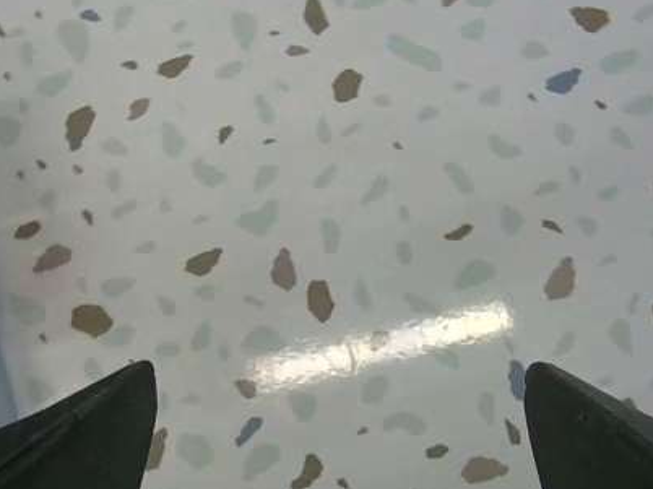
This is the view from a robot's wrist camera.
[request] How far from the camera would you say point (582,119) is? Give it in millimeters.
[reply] 325
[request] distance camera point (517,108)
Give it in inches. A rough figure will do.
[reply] 13
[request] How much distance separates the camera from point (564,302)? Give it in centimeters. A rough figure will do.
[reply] 30
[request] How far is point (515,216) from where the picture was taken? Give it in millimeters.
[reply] 314
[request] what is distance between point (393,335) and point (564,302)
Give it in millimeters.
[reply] 83
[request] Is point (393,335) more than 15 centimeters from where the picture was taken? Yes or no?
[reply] yes
